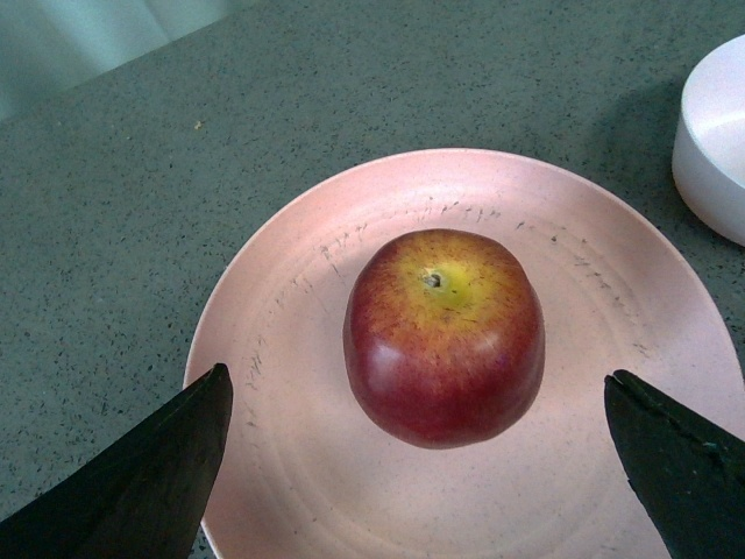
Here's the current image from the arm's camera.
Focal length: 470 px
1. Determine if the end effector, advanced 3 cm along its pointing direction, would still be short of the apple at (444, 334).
Yes.
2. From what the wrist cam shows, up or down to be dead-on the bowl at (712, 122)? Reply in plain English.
In the camera picture, the vertical way to aim at the bowl at (712, 122) is up.
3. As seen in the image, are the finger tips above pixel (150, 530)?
Yes.
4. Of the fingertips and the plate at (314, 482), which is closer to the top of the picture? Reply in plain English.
The fingertips are closer to the top edge than the plate at (314, 482).
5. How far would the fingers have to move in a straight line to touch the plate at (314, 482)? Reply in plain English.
Right now, the plate at (314, 482) is 12.0 cm from the gripper tips.
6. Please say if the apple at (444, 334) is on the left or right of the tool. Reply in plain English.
To center on the apple at (444, 334), the arm must translate right.
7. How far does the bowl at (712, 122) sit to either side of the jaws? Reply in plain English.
Laterally, the bowl at (712, 122) lies away from the gripper tips by 17.9 cm right.
